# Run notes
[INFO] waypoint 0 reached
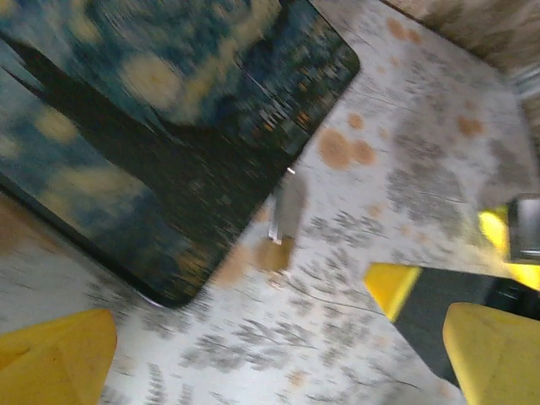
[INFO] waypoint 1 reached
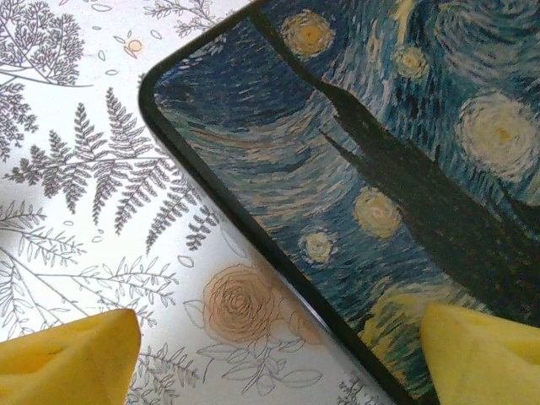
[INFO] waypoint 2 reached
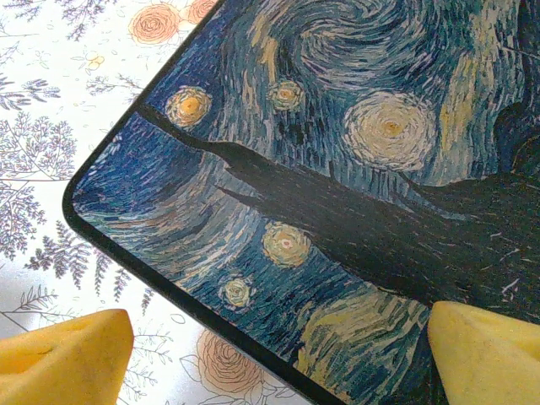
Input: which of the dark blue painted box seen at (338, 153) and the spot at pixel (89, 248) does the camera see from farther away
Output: The spot at pixel (89, 248).
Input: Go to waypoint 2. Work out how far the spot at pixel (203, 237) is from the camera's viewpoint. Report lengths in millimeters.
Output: Approx. 111 millimetres.
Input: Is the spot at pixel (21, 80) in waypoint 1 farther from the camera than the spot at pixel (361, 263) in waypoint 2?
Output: Yes.
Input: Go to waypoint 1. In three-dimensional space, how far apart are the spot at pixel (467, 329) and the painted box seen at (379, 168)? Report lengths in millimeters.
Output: Approx. 50 millimetres.
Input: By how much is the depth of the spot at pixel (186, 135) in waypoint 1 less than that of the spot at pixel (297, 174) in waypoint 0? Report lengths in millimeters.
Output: 213 millimetres.
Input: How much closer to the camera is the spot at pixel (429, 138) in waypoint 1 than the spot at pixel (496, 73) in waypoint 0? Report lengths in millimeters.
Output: 517 millimetres.
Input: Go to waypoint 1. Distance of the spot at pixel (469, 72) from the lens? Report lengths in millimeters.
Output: Approx. 114 millimetres.
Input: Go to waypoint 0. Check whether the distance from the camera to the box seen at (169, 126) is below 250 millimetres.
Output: Yes.
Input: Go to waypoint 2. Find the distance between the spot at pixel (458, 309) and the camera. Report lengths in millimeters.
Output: Approx. 85 millimetres.
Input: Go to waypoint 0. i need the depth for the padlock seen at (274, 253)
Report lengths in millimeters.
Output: Approx. 279 millimetres.
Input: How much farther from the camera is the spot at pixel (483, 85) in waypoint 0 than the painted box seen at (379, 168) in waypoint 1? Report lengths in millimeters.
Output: 478 millimetres.
